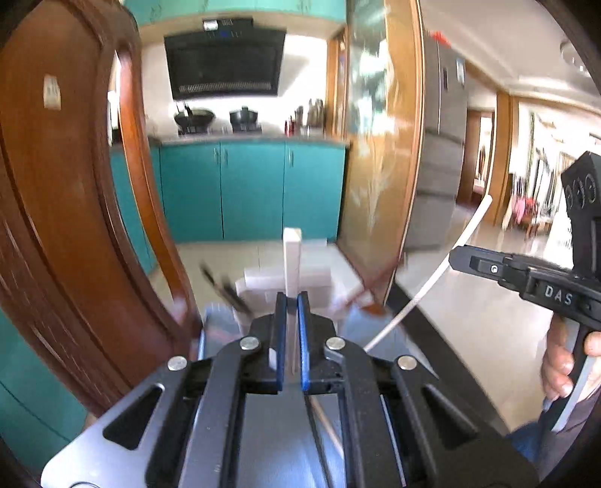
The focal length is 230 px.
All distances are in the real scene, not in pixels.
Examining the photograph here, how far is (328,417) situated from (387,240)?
1069 millimetres

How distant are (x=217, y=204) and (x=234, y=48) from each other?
4.105ft

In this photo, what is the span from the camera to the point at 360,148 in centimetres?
142.8

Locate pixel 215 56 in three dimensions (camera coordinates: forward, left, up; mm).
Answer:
(1295, 587, 1454)

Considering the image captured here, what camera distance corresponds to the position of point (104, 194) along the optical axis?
0.181m

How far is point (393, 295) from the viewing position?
1.285m

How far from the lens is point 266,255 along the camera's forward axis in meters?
1.659

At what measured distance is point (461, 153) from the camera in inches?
61.37

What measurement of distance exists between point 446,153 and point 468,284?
1109 millimetres

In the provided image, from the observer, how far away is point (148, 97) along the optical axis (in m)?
1.428

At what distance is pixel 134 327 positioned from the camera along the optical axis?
216mm

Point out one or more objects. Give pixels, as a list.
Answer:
- white chopstick (293,259)
- blurred white holder (263,282)

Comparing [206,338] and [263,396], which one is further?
[206,338]

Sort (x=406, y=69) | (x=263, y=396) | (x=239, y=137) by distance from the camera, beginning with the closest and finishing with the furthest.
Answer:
(x=263, y=396), (x=406, y=69), (x=239, y=137)

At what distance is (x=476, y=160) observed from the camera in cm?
315.7

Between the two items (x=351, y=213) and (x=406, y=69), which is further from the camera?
(x=351, y=213)

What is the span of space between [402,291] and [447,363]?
0.568m

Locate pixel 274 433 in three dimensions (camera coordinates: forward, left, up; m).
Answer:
(0.232, 0.023, -0.252)
